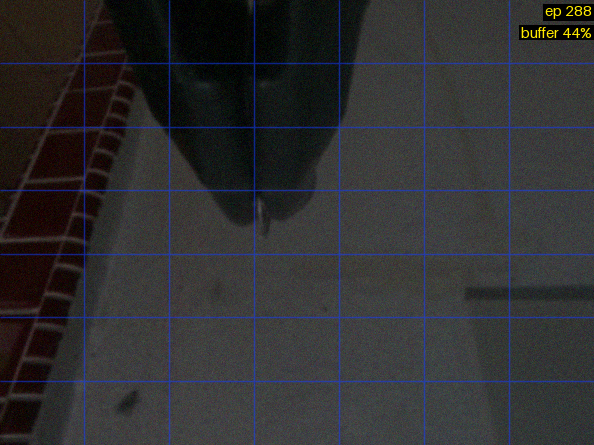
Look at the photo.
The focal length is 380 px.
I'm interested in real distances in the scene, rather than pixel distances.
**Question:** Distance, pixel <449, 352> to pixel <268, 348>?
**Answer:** About 4.5 inches.

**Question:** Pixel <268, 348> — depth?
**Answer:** About 9.5 inches.

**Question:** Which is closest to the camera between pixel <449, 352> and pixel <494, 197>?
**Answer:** Pixel <449, 352>.

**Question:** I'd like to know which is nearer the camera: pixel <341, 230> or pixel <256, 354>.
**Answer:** Pixel <256, 354>.

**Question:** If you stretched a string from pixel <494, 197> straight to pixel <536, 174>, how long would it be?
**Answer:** About 1.7 inches.

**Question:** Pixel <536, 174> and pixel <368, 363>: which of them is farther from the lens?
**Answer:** Pixel <536, 174>.

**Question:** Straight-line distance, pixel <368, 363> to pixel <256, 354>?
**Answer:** About 2.8 inches.

